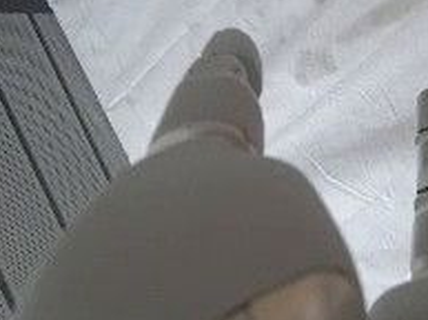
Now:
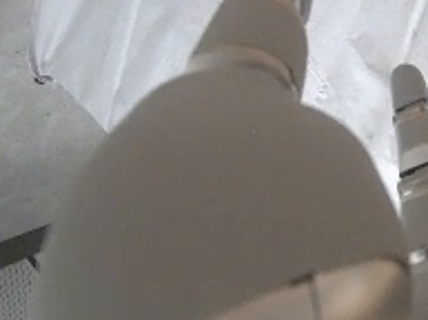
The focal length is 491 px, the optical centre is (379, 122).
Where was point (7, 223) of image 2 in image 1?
out of view
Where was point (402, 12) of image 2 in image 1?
out of view
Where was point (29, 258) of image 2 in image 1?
out of view
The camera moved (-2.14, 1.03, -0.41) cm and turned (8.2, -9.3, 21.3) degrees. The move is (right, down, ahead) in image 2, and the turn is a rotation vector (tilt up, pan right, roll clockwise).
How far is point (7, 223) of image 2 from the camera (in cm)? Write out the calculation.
Match in image 1: out of view, so can't triangulate
Depth ≈ 141.3 cm
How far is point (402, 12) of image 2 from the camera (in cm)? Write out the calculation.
Match in image 1: out of view, so can't triangulate
Depth ≈ 69.4 cm
